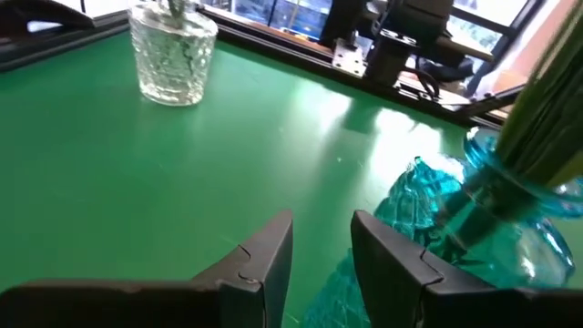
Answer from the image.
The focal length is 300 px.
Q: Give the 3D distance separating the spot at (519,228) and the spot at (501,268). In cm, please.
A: 1.4 centimeters
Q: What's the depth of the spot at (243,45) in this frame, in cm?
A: 48.1 centimeters
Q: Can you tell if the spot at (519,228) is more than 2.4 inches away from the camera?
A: yes
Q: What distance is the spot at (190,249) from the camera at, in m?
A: 0.185 meters
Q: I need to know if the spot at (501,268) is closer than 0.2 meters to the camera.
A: yes
